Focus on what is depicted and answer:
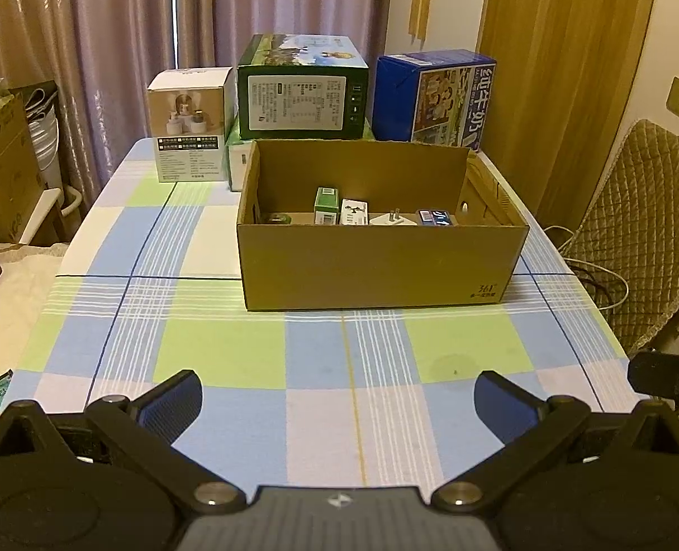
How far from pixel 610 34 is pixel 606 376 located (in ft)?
2.820

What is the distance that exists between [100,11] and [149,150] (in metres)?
0.985

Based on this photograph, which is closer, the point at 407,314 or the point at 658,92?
the point at 407,314

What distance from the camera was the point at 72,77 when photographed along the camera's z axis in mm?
1281

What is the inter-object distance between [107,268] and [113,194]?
206mm

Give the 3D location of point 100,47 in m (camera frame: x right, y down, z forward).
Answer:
(-0.944, -0.903, 1.271)

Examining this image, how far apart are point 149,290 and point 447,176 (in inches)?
18.68

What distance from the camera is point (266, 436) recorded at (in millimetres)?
379

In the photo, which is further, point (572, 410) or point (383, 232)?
point (383, 232)

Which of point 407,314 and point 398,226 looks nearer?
point 398,226

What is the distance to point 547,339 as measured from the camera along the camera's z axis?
0.498 metres

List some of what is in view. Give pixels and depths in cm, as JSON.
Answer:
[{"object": "blue milk carton", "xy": [434, 97], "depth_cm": 66.8}, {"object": "checked tablecloth", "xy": [216, 354], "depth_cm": 44.8}, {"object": "quilted chair", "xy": [663, 230], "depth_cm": 76.1}, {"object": "green carton", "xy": [303, 85], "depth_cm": 58.9}, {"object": "open cardboard box", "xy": [378, 259], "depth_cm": 46.1}, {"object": "white packet", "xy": [354, 212], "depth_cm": 59.6}]

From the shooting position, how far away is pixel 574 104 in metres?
0.884

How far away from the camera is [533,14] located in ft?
2.363

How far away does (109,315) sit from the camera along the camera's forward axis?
18.59 inches

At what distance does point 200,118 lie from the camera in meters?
0.634

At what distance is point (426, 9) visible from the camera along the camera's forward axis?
100.6cm

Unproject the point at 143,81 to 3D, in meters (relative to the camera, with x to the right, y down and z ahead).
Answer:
(-0.786, -0.780, 1.415)
